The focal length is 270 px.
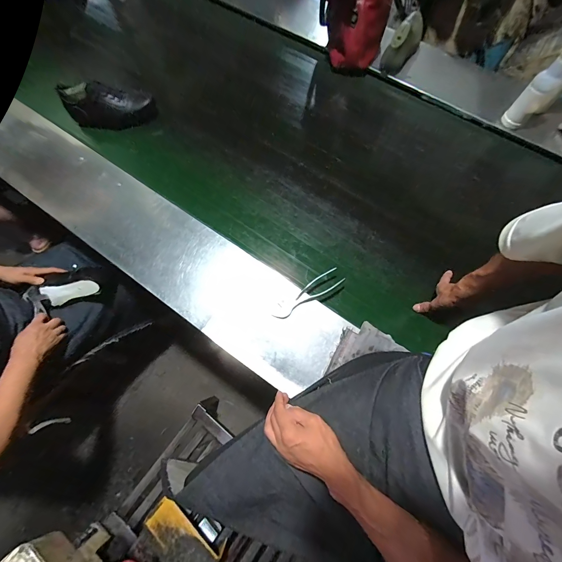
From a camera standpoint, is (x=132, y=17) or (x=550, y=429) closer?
(x=550, y=429)

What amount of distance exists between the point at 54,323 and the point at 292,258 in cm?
70.0

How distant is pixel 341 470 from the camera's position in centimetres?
39.8

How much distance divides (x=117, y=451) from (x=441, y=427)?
1.349 meters

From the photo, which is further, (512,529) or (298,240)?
(298,240)

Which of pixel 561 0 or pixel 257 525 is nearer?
pixel 257 525

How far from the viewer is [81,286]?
2.612 ft

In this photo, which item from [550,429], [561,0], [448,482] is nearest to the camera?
[550,429]

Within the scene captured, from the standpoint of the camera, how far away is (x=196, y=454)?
94.7cm

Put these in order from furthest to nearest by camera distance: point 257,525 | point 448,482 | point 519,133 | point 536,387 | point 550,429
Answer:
point 519,133 → point 257,525 → point 448,482 → point 536,387 → point 550,429

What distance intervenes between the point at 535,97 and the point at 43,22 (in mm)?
1692

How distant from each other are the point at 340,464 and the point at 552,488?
10.30 inches

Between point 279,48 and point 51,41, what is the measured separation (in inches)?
34.29

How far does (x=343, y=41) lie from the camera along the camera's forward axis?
2.802 feet

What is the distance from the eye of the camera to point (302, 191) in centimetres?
78.5

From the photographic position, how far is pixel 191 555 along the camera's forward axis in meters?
0.761

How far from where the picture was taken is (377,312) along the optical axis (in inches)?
27.09

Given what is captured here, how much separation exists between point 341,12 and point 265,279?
825 mm

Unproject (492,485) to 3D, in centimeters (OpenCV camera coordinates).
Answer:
(20.8, 20.2, 27.0)

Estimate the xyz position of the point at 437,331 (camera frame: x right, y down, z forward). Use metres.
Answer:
(0.378, 0.121, 0.661)

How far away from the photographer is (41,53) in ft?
3.328

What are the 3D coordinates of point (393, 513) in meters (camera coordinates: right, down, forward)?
(0.151, 0.312, 0.367)

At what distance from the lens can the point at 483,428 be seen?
0.249m
